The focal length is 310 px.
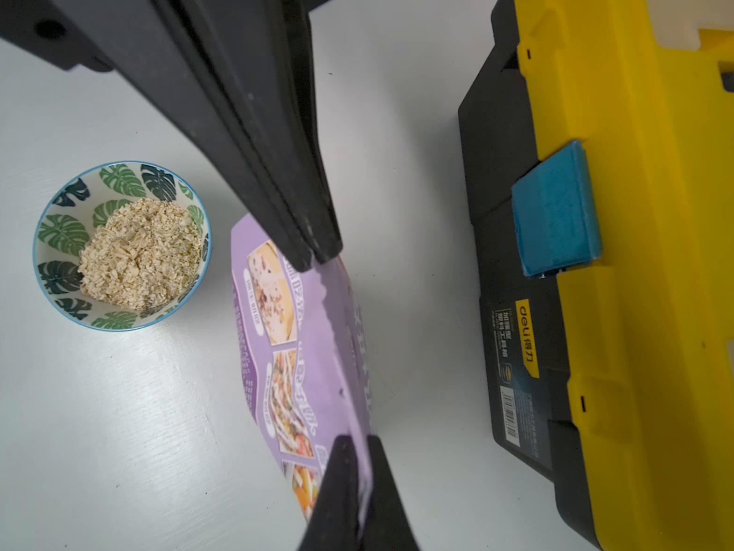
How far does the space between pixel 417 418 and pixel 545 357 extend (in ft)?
0.423

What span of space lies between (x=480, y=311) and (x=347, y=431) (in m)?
0.262

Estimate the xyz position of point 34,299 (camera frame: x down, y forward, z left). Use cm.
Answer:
(1.9, 25.9, 28.7)

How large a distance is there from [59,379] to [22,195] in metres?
0.159

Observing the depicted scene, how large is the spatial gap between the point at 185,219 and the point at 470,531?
361 mm

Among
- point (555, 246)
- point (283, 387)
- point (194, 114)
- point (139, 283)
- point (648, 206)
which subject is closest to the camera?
point (194, 114)

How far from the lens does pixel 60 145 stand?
0.281 meters

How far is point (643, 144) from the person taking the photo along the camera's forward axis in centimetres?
16.0

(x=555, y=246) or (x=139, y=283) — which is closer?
(x=555, y=246)

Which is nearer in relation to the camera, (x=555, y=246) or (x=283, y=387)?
(x=283, y=387)

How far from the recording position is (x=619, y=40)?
16.9 cm

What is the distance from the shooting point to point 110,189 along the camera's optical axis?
0.246m

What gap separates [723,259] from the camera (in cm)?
15.8

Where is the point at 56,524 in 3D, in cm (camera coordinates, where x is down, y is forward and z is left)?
(18.1, 23.8, 24.3)

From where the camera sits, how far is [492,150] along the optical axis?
0.278 meters

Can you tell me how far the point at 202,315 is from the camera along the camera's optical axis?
0.918 feet

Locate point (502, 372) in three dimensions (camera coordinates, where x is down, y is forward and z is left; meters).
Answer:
(0.078, 0.278, -0.117)

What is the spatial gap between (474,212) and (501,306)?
0.316ft

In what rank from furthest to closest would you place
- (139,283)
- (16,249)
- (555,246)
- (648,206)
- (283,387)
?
(16,249), (139,283), (555,246), (648,206), (283,387)

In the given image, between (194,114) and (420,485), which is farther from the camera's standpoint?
(420,485)

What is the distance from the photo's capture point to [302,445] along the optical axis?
11.9 cm

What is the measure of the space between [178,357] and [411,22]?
1.370ft

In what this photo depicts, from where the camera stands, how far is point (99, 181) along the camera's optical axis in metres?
0.238
